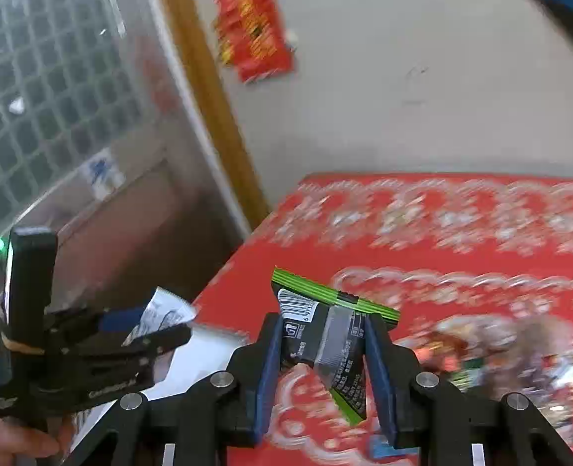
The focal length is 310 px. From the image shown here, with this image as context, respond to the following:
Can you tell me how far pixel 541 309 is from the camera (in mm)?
271

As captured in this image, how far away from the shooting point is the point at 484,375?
0.22 m

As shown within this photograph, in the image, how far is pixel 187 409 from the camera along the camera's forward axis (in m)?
0.06

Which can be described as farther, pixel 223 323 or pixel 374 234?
pixel 374 234

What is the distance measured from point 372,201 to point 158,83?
57.1cm

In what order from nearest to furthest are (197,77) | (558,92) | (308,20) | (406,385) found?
(406,385)
(558,92)
(308,20)
(197,77)

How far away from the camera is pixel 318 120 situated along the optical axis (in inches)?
27.48

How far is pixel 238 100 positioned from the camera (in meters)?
0.76

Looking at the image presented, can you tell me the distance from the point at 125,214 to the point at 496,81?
2.666 feet

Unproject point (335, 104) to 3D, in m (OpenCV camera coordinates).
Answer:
(0.107, -0.295, 0.655)

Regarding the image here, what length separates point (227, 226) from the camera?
0.86 meters

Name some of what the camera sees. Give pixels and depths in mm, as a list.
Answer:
- red paper decoration (251, 24): 608 mm

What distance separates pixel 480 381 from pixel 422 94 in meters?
0.55

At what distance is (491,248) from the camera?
0.38m

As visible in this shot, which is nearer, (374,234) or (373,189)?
(374,234)

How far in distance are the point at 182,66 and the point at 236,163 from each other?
30.6 centimetres

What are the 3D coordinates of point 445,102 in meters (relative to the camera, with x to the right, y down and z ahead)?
(0.318, -0.276, 0.530)

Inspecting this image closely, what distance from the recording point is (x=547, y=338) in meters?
0.20
